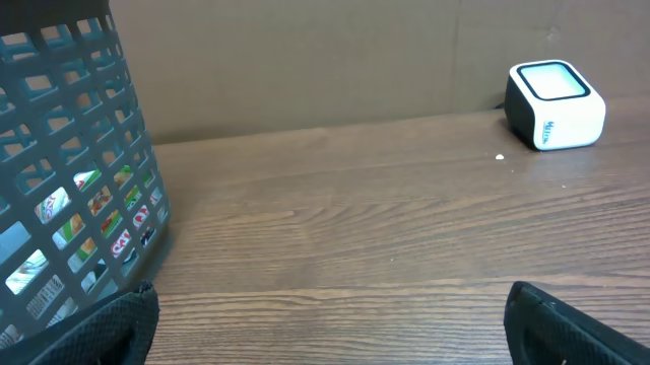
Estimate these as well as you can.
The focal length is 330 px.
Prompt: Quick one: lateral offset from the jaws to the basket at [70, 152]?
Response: Something like 18.4 cm left.

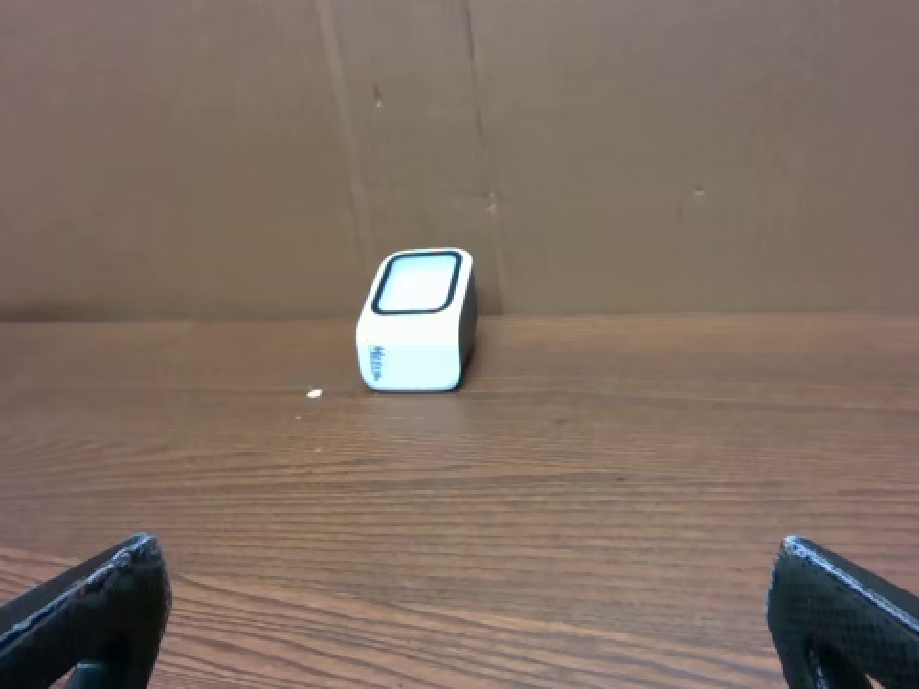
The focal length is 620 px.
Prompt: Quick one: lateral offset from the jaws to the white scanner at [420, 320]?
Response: Something like 4.0 cm left.

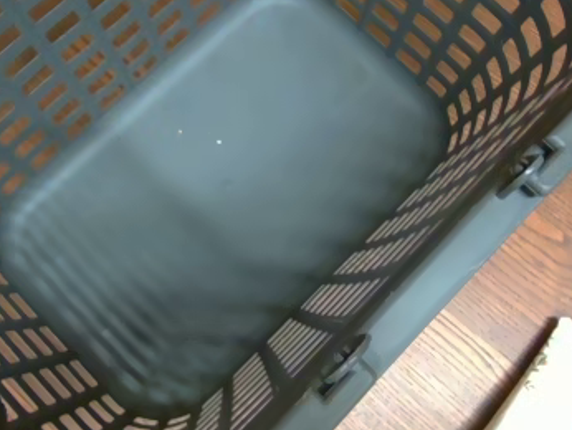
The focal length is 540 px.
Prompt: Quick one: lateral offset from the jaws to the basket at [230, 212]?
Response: Something like 4.2 cm left.

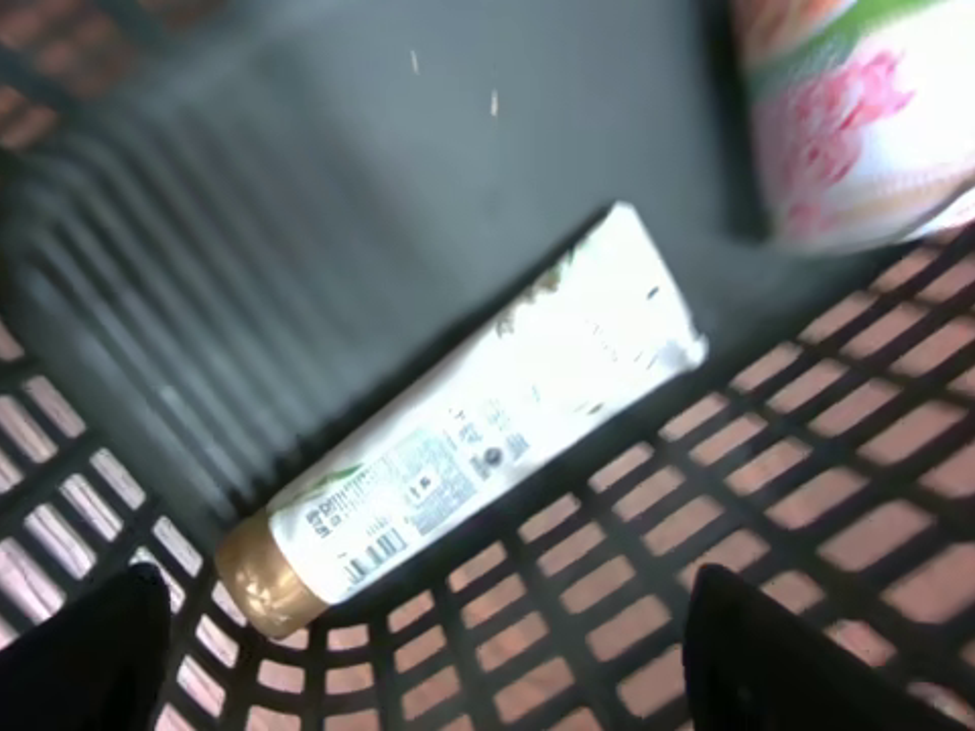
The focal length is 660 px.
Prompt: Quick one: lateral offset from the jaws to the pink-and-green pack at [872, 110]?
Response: Something like 14.3 cm right.

